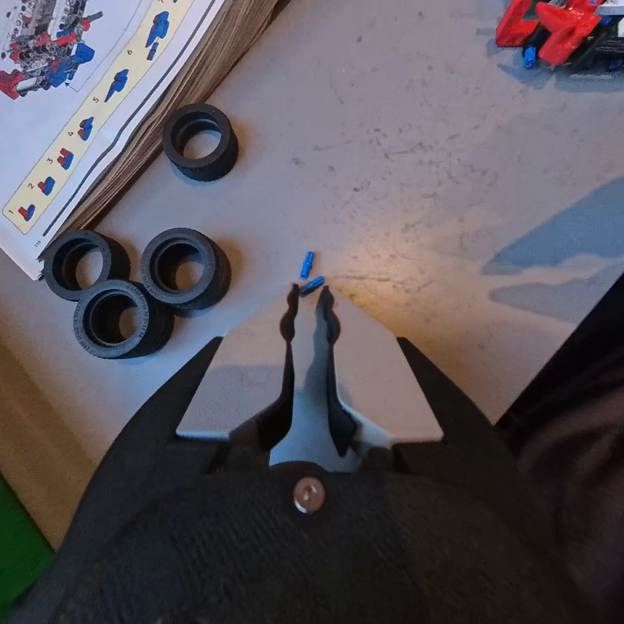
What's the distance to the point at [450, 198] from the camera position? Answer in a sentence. In this image, the depth of the point at [450, 198] is roughly 16 cm.
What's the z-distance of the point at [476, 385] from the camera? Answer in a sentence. From the viewpoint of this photo, the point at [476, 385] is 14 cm away.
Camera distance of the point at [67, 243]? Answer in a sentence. Relative to the camera, the point at [67, 243] sits at a depth of 15 cm.
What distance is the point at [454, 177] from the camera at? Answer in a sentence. The point at [454, 177] lies at roughly 16 cm from the camera.
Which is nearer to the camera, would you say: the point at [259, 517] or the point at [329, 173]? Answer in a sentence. Of the point at [259, 517] and the point at [329, 173], nearest the camera position is the point at [259, 517].
